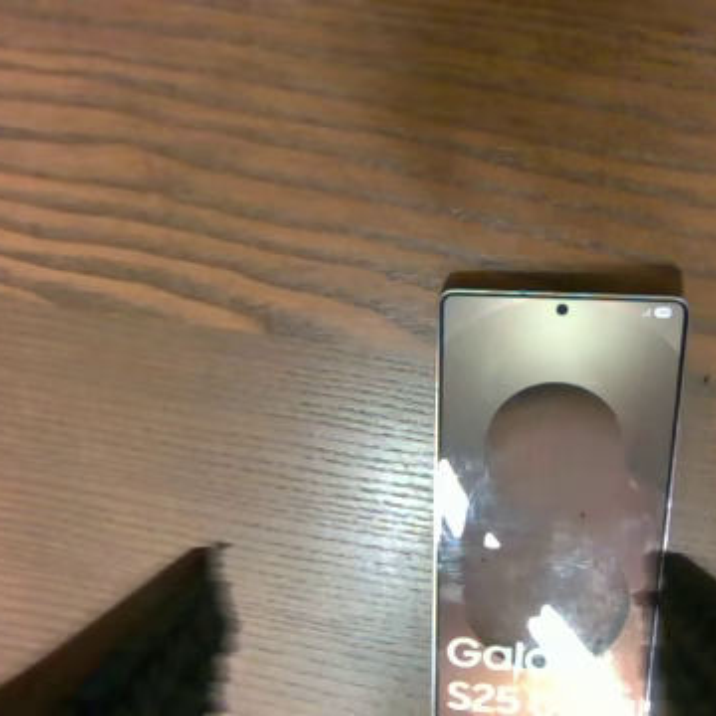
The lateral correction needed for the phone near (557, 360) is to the right.
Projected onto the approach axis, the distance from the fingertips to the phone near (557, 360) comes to 116 millimetres.
